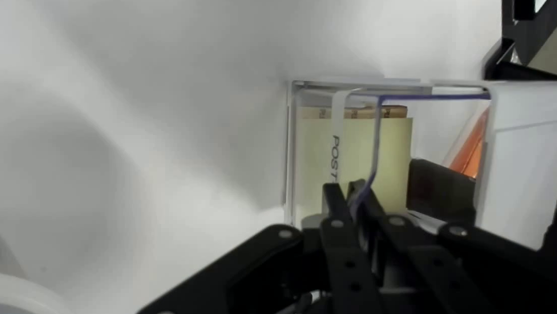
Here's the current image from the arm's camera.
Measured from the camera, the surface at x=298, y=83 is twenty-six centimetres away.
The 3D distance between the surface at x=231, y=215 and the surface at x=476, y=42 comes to thirty-three centimetres.
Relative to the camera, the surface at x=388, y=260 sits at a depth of twelve centimetres.
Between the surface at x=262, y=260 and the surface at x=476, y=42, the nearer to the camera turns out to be the surface at x=262, y=260.
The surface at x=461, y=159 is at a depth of forty-eight centimetres.
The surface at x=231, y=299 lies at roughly nine centimetres from the camera.
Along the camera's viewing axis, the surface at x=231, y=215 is twenty-seven centimetres out.
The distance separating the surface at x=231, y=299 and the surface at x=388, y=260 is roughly six centimetres.
